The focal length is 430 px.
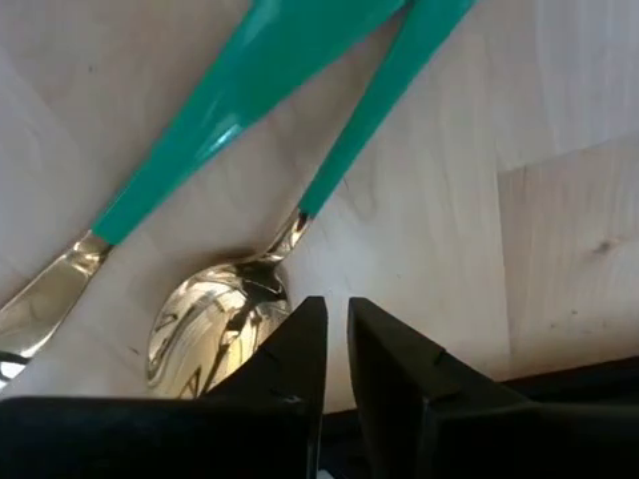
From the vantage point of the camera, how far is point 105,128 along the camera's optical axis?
0.326 feet

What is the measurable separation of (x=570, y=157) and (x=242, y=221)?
0.088m

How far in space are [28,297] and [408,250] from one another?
12.3 cm

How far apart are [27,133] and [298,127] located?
0.216ft

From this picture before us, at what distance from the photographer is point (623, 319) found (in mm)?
169

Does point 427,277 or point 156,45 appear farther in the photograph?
point 427,277

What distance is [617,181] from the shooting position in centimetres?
12.4

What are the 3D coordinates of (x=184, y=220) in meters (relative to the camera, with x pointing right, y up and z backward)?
(-0.038, 0.005, -0.119)

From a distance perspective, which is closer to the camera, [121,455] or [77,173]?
[121,455]

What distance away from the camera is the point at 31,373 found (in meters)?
0.164

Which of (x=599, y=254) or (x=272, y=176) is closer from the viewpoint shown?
(x=272, y=176)

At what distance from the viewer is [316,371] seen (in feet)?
0.230

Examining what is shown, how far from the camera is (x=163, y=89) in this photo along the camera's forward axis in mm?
95

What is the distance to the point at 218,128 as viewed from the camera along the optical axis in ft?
0.304

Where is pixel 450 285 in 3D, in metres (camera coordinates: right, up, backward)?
(0.043, -0.015, -0.148)

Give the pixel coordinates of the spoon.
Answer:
[209, 326]

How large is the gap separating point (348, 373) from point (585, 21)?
0.136 metres

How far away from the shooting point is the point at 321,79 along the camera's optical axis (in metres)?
0.095
